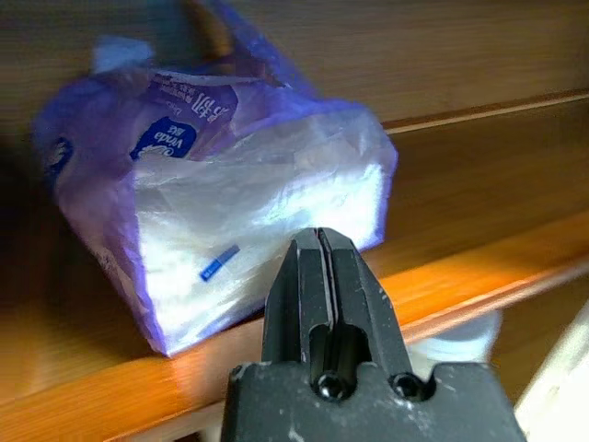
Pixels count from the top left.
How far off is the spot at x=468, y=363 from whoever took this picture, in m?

0.065m

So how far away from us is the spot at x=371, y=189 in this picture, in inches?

5.1in

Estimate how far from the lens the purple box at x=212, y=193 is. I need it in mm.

106mm

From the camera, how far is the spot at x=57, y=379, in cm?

10.6cm

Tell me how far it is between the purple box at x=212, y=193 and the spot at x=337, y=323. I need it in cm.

5.5cm

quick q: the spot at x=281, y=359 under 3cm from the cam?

no

